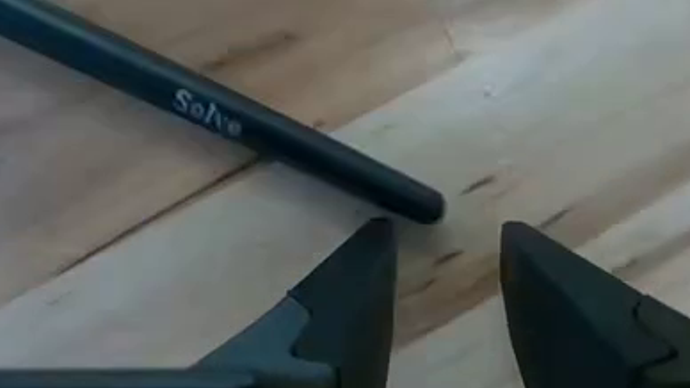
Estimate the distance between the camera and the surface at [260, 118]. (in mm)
I'd estimate 99 millimetres.
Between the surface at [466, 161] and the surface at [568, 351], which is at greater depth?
The surface at [466, 161].
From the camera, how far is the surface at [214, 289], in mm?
109 millimetres, roughly.
